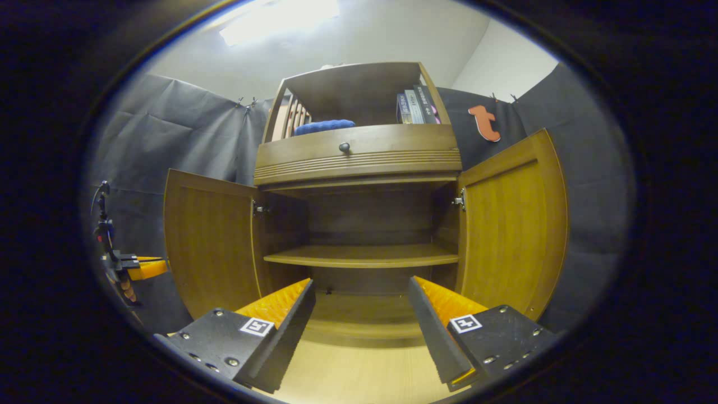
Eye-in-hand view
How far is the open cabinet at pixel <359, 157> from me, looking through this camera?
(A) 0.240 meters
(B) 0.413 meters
B
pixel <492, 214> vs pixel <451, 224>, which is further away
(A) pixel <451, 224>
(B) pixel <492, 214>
A
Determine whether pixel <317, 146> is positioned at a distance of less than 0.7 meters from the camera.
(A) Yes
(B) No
A
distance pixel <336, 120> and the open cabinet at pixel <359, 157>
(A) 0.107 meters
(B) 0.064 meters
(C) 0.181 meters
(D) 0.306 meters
C
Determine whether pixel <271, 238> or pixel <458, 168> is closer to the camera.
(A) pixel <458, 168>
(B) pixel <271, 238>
A
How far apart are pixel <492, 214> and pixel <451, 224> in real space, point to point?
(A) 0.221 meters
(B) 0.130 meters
A
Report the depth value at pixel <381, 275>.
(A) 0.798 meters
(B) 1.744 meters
A
